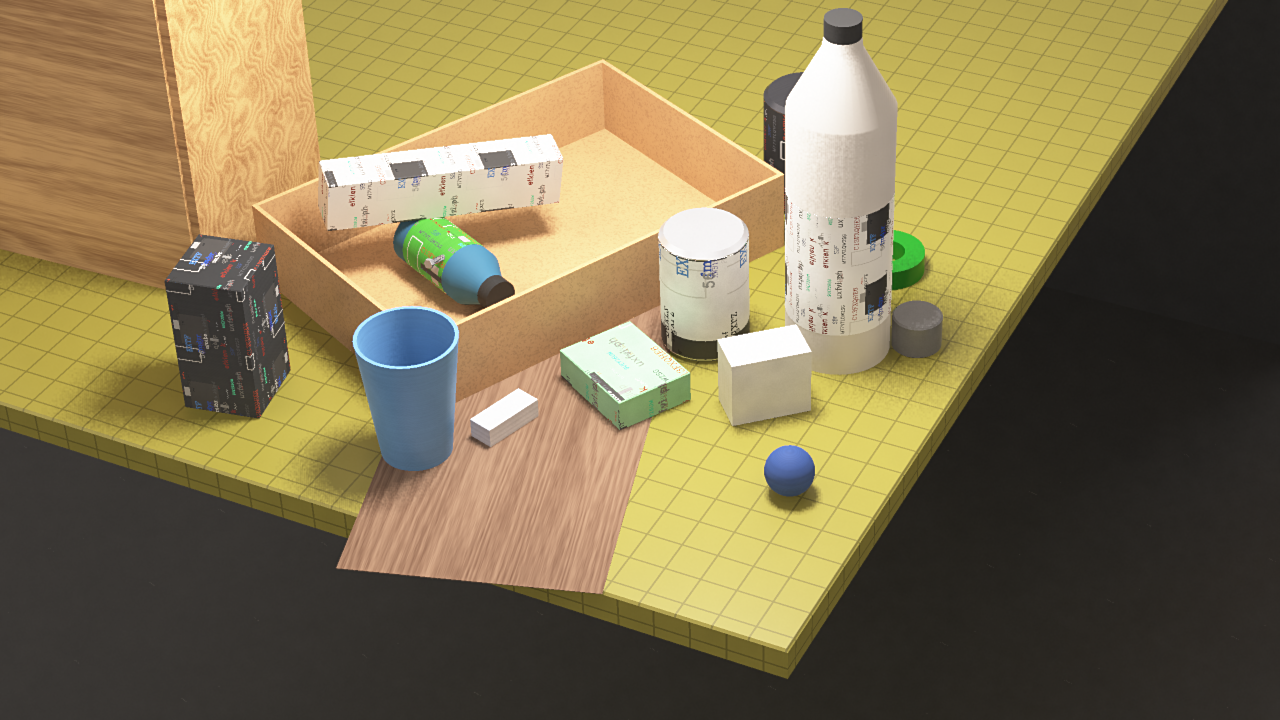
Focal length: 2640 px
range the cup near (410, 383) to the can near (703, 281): 0.27 meters
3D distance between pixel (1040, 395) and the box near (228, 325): 1.75 meters
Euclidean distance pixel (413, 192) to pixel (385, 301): 0.10 meters
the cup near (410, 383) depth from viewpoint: 2.03 meters
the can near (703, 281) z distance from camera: 2.15 meters
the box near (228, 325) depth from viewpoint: 2.11 meters
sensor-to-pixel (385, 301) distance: 2.28 meters
